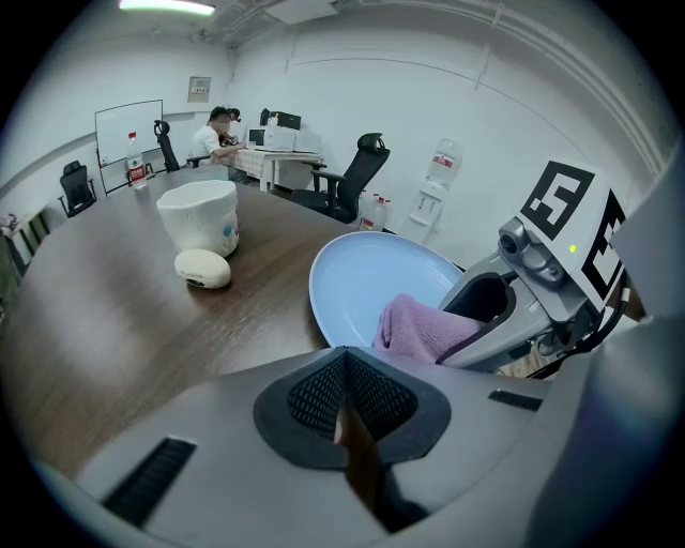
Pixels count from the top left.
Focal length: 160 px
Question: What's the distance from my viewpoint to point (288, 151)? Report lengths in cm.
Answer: 153.4cm

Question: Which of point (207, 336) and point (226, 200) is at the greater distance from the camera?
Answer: point (226, 200)

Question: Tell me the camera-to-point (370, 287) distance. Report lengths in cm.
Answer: 20.8cm

